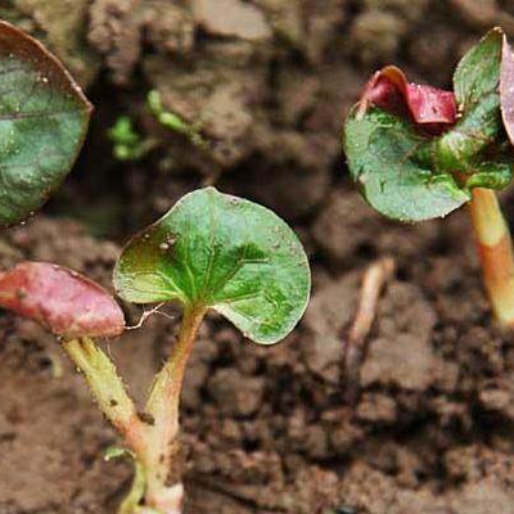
So how long's the small green sprout at (174, 120)?
Tip to tip, the small green sprout at (174, 120) measures about 1.0 centimeters.
Farther one, the small green sprout at (174, 120) or the sprouting plant at (447, 154)?
Comparing the small green sprout at (174, 120) with the sprouting plant at (447, 154), the object at greater depth is the small green sprout.
Let me know the depth of the rolled up leaf at (41, 294).
The camera sees the rolled up leaf at (41, 294) at a depth of 18.5 centimeters.
If you stretched a string from the rolled up leaf at (41, 294) straight to the small green sprout at (174, 120), how long would it be?
The distance of the rolled up leaf at (41, 294) from the small green sprout at (174, 120) is about 5.0 centimeters.
